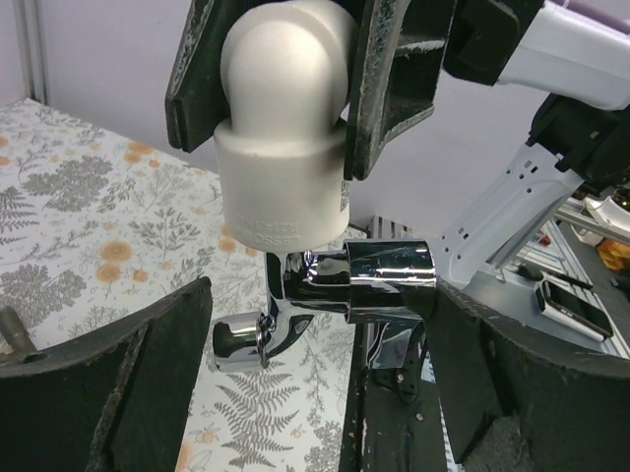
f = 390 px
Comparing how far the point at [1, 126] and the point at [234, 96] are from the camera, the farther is the point at [1, 126].
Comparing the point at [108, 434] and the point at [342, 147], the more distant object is the point at [342, 147].
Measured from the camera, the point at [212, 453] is 395 mm away.
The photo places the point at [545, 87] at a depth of 307 mm.
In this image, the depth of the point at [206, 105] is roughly 94 mm.
